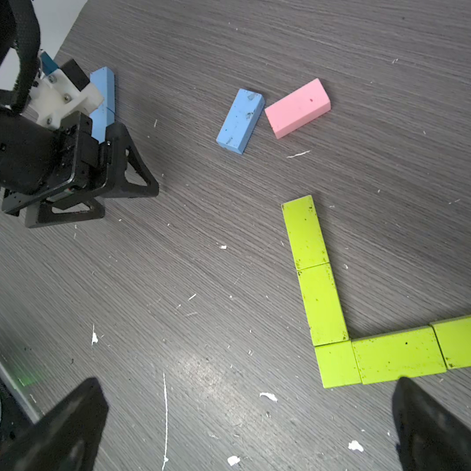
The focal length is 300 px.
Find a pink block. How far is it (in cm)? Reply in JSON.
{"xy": [307, 103], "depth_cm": 29.3}
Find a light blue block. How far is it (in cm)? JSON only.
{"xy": [248, 103], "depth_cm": 31.5}
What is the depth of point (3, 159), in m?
0.210
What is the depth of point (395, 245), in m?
0.254
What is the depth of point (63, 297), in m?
0.365
